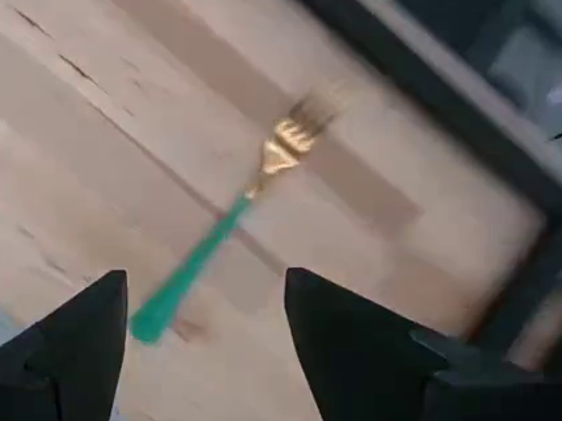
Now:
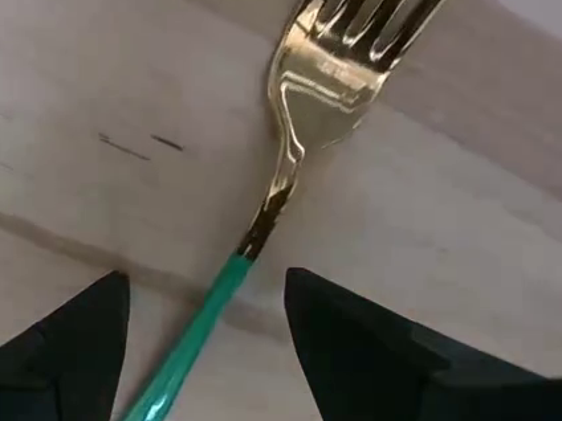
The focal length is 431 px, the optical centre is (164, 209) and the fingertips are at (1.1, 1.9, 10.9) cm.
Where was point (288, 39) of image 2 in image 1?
[274, 130]
